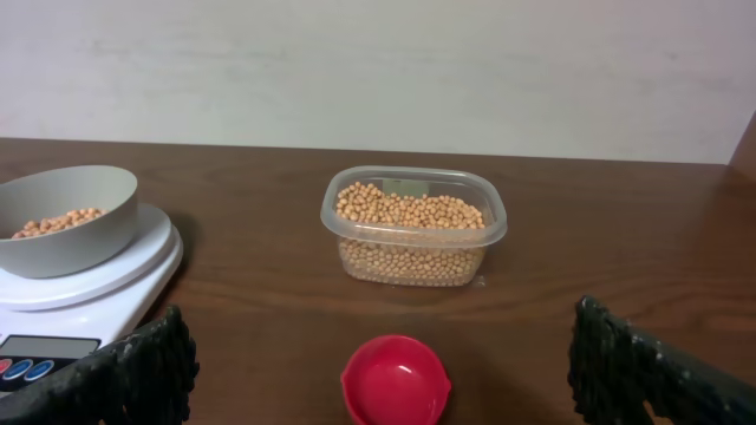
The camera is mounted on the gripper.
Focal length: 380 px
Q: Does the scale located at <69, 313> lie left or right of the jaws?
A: Left
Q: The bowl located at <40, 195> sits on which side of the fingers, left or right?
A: Left
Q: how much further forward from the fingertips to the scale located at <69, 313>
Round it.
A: 0.15 m
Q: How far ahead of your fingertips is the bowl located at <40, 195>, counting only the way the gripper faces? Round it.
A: 0.24 m
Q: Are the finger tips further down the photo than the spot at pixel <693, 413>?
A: No
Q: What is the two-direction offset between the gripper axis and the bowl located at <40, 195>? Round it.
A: 0.30 m left, then 0.06 m down
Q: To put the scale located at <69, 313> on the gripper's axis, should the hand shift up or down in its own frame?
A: Down
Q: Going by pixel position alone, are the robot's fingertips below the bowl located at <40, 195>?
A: Yes
